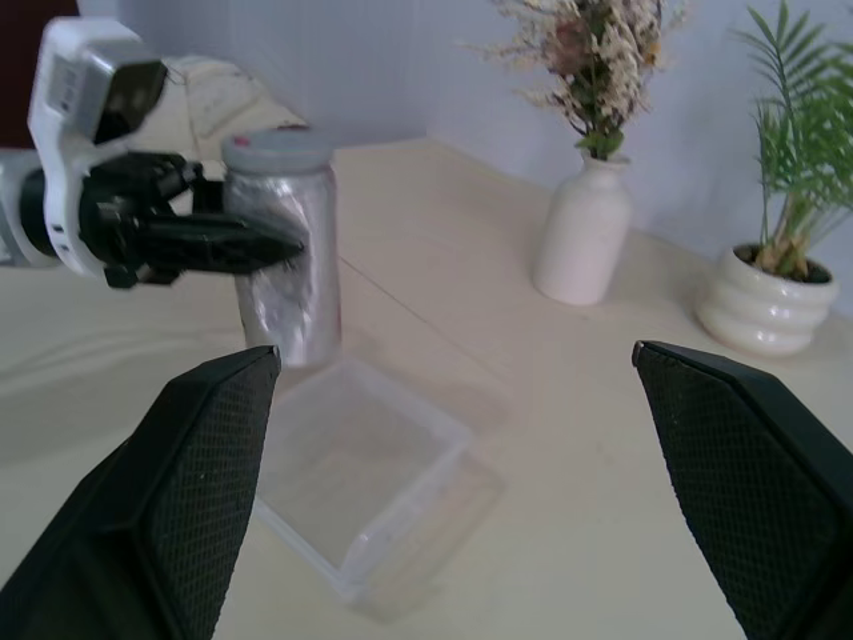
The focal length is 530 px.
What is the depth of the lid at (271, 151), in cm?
25.3
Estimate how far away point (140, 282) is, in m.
0.270
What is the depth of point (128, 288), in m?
0.269
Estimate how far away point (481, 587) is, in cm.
26.2
